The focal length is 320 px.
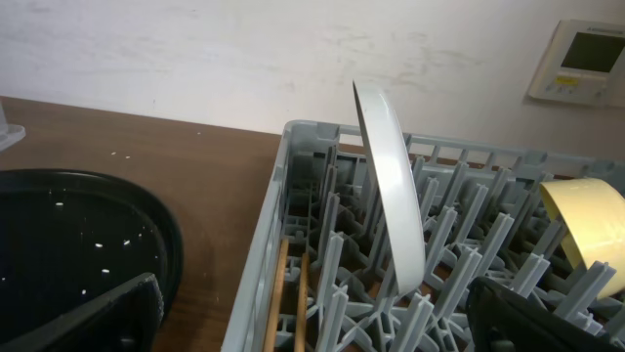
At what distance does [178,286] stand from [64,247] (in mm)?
130

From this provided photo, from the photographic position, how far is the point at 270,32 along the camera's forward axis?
50.6 centimetres

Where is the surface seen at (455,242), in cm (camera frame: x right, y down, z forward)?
(16.0, 7.3, 34.6)

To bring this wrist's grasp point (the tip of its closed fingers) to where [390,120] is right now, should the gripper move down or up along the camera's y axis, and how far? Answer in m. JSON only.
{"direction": "up", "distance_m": 0.068}

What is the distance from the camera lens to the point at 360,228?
350 millimetres

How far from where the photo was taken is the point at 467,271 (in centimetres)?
24.0

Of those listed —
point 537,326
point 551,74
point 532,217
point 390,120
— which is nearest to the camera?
point 537,326

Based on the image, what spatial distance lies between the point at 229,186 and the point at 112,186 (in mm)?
144

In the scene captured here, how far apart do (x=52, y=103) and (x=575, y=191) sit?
32.68 inches

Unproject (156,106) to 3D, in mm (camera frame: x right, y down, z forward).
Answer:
(-292, -132, 602)

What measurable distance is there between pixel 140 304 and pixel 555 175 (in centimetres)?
46.1

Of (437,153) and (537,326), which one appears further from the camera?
(437,153)

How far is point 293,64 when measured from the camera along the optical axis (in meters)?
0.526

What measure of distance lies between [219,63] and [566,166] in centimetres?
53.0

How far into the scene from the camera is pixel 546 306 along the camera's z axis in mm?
286

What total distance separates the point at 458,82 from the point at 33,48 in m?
0.749

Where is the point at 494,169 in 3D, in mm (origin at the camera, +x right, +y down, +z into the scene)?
(249, -7, 425)

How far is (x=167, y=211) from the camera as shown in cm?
34.7

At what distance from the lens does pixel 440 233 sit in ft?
0.926

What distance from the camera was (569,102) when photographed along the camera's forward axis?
50.7 centimetres

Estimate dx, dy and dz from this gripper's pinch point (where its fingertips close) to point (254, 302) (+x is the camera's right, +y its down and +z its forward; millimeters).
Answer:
(-31, 38, 85)

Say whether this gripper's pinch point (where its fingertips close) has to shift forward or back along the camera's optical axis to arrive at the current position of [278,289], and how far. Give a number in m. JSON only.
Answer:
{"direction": "forward", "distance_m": 0.172}

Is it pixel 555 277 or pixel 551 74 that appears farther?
pixel 551 74

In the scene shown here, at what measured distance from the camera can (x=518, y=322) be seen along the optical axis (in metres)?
0.072

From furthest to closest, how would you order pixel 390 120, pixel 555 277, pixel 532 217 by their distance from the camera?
pixel 532 217 > pixel 555 277 > pixel 390 120

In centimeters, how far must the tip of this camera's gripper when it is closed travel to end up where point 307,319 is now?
18.0

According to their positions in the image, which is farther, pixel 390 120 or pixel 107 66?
pixel 107 66
